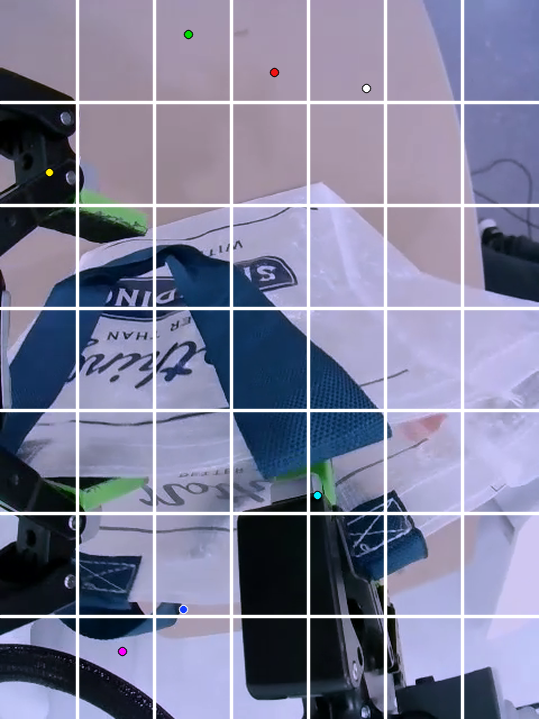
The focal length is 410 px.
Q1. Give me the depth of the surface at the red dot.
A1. 30.2 centimetres.

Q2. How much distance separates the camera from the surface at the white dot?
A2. 31.3 centimetres.

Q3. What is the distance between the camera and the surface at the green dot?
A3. 27.9 centimetres.

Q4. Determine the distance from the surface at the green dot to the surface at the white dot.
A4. 17.2 centimetres.

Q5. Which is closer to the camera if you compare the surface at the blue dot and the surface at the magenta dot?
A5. The surface at the blue dot.

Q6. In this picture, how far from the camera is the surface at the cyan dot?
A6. 12.4 centimetres.

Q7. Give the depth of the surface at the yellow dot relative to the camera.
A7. 7.9 centimetres.

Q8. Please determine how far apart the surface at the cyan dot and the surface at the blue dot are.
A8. 61.2 centimetres.

